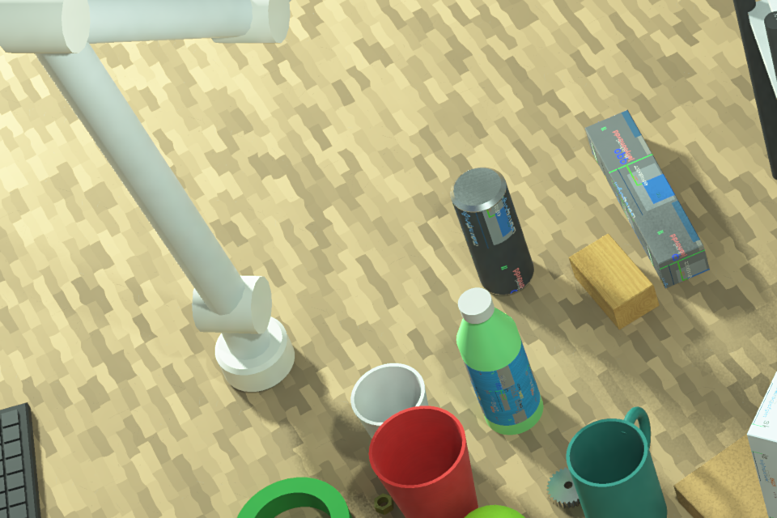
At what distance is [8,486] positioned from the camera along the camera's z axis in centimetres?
278.2

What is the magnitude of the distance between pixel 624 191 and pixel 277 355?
36.3 cm

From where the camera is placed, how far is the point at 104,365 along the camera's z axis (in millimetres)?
2869

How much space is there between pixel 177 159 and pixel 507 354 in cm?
54.8

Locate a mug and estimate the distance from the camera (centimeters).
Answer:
[616,469], 261.3 centimeters

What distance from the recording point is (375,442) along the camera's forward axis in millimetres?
2590

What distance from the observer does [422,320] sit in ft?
9.208

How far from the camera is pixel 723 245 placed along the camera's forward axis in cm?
277.5

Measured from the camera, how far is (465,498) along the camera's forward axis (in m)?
2.598

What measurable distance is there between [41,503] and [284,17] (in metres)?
0.535

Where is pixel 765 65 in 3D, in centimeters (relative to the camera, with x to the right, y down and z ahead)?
(34.3, -17.6, 268.6)

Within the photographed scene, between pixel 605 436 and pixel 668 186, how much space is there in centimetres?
31.6

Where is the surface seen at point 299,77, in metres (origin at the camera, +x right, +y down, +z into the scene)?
(-0.091, -0.188, 3.048)

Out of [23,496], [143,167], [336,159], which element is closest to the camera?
[143,167]

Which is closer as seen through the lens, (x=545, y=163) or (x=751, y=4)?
(x=751, y=4)

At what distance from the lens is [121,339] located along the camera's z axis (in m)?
2.884

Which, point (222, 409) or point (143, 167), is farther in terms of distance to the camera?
point (222, 409)

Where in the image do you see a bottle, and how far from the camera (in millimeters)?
[497, 365], 2617 millimeters

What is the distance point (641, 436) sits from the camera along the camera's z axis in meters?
2.539
